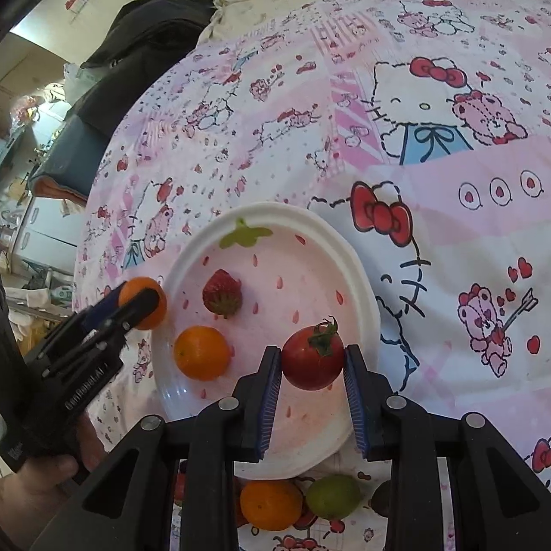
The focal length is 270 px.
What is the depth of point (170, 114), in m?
0.333
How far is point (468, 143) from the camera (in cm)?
13.2
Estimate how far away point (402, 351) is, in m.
0.143
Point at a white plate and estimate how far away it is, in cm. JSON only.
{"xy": [219, 224], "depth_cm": 20.4}
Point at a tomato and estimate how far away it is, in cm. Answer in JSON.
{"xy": [313, 360], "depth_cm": 10.8}
